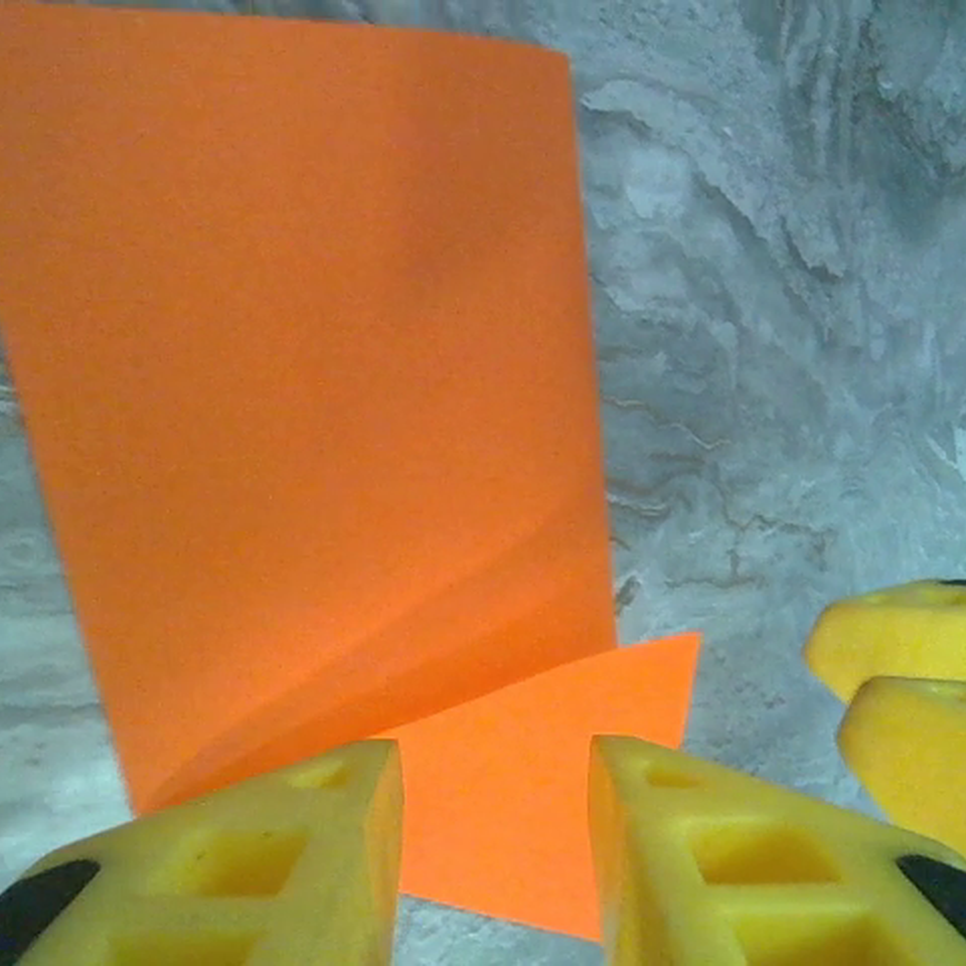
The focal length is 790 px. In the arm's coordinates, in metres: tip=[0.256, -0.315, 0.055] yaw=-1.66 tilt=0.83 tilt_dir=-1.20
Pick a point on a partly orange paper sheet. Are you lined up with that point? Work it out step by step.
Partly orange paper sheet: at (284, 270)
Where the gripper would land if lowered straight down: (311, 692)
Offset right in the picture ≈ -0.004 m
Offset up in the picture ≈ 0.064 m
Picture right, in the arm's axes = (cos(yaw), sin(yaw)) = (cos(-1.66), sin(-1.66)) = (-0.089, -0.996)
Picture up, in the arm's axes = (-sin(yaw), cos(yaw)) = (0.996, -0.089)
Move = offset right × picture right + offset up × picture up = -0.004 × (-0.089, -0.996) + 0.064 × (0.996, -0.089) = (0.064, -0.002) m
New position = tip + move = (0.256, -0.315) + (0.064, -0.002) = (0.320, -0.317) m
Length of the move = √(0.064² + (-0.002)²) = 0.064 m
Lined up (within 0.02 m)? 0.064 ≥ 0.02, so no
